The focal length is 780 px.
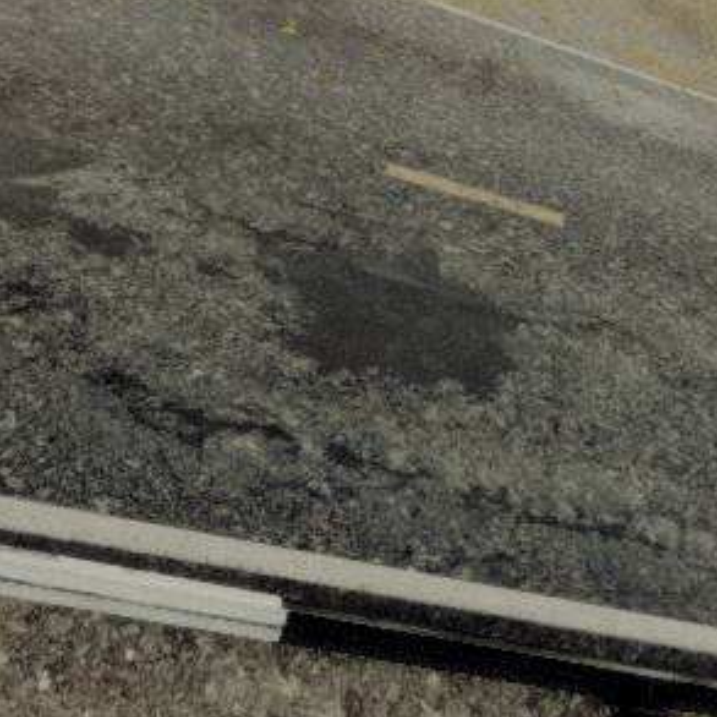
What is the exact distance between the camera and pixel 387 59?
7943 millimetres

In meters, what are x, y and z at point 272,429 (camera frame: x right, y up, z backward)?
(-0.47, -0.44, -4.63)

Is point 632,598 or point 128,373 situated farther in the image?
point 128,373

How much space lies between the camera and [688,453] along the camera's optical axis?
5.13 metres

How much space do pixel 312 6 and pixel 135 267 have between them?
428 centimetres

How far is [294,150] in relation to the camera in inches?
256

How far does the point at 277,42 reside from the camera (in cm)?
763

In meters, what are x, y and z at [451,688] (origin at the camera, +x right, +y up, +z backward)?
(0.49, -1.74, -3.86)

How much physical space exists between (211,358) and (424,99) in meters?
3.83

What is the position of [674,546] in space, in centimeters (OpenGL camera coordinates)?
(199, -118, -459)

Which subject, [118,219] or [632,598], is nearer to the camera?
[632,598]

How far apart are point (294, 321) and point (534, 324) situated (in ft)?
5.71

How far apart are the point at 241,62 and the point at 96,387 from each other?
3.72 metres

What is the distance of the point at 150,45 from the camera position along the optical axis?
7.07 meters

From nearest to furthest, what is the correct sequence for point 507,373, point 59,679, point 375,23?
point 59,679 < point 507,373 < point 375,23

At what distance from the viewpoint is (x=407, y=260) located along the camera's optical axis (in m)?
5.88

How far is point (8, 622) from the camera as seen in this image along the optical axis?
3.76 m

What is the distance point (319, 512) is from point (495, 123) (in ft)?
15.3

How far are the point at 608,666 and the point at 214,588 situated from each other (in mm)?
1760

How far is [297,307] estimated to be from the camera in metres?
5.33

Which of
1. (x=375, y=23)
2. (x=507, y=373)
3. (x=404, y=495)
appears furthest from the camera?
(x=375, y=23)

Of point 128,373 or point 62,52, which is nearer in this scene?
point 128,373

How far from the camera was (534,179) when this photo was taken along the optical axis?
23.1 ft
